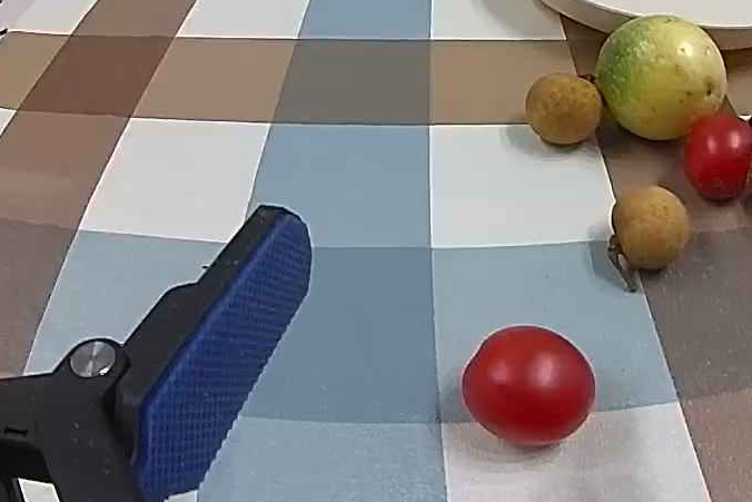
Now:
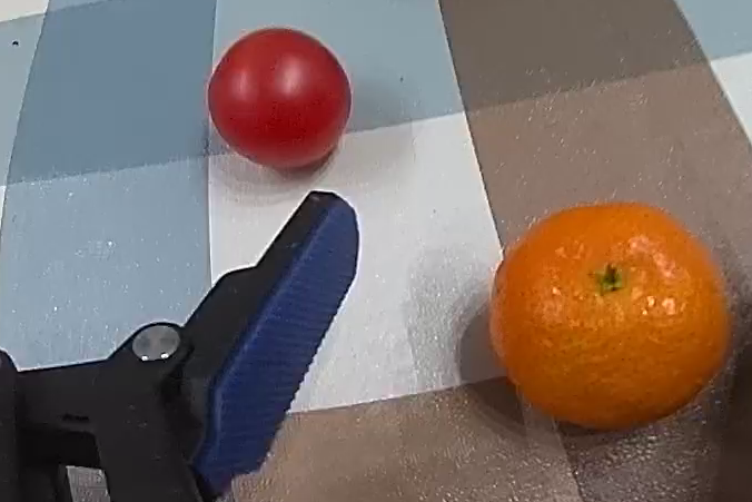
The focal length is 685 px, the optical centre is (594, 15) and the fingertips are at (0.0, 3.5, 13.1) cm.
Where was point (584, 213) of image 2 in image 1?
out of view
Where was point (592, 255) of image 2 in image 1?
out of view
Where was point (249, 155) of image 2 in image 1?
[496, 431]
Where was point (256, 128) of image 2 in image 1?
[511, 411]
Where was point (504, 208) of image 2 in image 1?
[717, 483]
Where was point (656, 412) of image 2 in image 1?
out of view
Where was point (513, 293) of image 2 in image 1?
out of view
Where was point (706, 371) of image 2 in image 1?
out of view
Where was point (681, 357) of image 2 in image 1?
out of view
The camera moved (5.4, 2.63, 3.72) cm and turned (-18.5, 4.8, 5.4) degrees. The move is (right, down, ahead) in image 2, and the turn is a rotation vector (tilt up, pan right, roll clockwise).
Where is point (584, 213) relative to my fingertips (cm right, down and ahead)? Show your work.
In image 1: out of view, so can't triangulate
Depth by eye ≈ 13.3 cm
Right of the camera ≈ -0.2 cm
Down from the camera ≈ 4.0 cm
From the fingertips = (right, down, depth) - fingertips = (-0.2, 4.0, 13.3) - (0.0, 3.5, 13.1) = (-0.2, 0.5, 0.2) cm
Is that point where the fingertips would close? yes
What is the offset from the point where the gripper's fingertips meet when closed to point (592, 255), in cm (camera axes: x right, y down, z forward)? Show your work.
In image 1: out of view, so can't triangulate
Depth by eye ≈ 12.2 cm
Right of the camera ≈ 0.0 cm
Down from the camera ≈ 4.5 cm
From the fingertips = (right, down, depth) - fingertips = (0.0, 4.5, 12.2) - (0.0, 3.5, 13.1) = (0.0, 1.0, -0.9) cm
Is that point where the fingertips would close? yes
